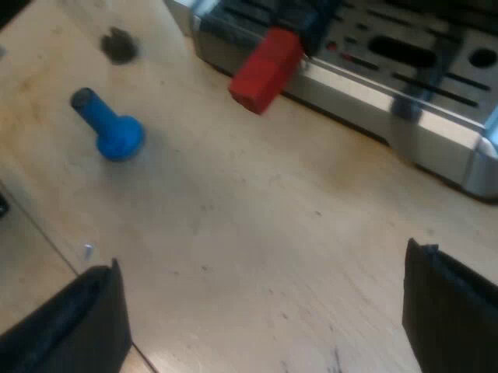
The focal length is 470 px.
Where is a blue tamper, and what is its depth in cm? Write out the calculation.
Pixel: (110, 123)
Opposite edges: (70, 105), (137, 149)
Apparent size = √((137 − 70)² + (149 − 105)²) = 80 px
Real size ≈ 7.4 cm
Distance from the camera = focal length × real size / apparent size = 470 × 7.4 / 80 = 43.5 cm
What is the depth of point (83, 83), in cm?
56.4
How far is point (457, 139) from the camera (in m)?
0.325
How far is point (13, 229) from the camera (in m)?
0.483
